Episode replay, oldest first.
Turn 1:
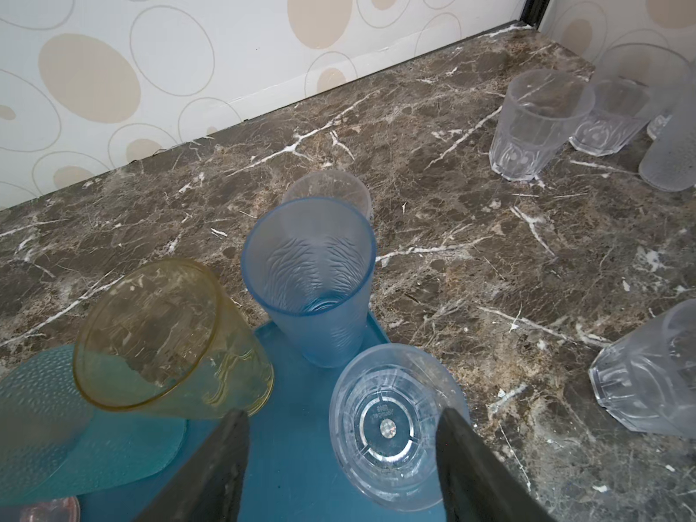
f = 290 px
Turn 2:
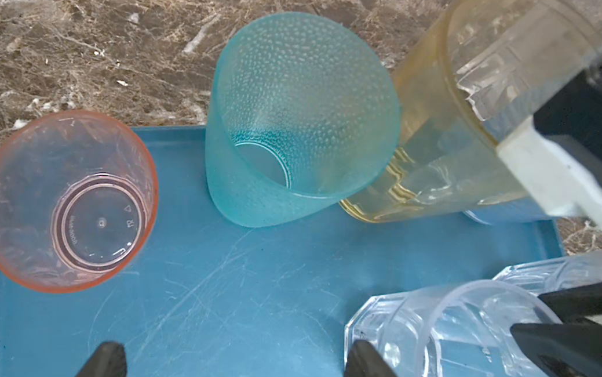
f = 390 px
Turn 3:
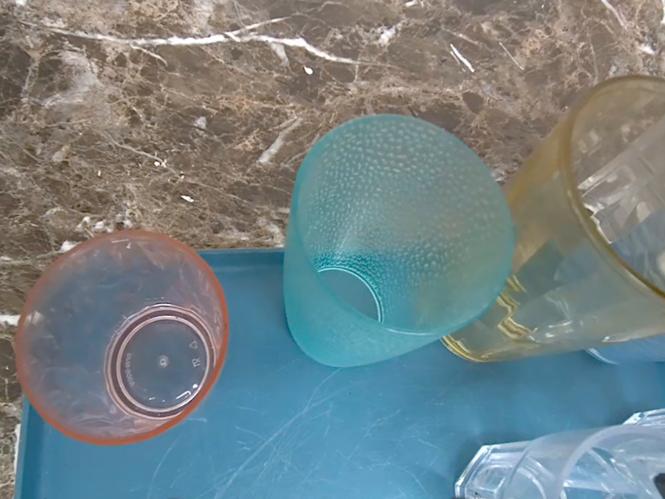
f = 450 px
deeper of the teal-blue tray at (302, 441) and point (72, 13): Point (72, 13).
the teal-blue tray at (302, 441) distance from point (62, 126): 0.22 m.
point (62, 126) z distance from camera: 0.27 m.
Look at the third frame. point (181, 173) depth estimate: 0.27 m.
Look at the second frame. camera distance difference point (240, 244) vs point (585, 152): 0.13 m.
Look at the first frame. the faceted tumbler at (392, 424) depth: 0.25 m.
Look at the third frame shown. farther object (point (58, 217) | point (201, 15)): Point (201, 15).
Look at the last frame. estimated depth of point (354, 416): 0.24 m.
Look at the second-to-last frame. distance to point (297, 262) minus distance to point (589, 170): 0.14 m.
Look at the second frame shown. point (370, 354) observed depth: 0.10 m.
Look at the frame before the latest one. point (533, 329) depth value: 0.19 m.
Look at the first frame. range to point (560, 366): 0.27 m.
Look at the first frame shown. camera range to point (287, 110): 0.48 m.
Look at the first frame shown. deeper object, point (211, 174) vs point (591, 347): Point (211, 174).
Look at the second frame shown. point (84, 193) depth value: 0.22 m.
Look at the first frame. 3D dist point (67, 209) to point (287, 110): 0.35 m.
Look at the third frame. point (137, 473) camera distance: 0.21 m.
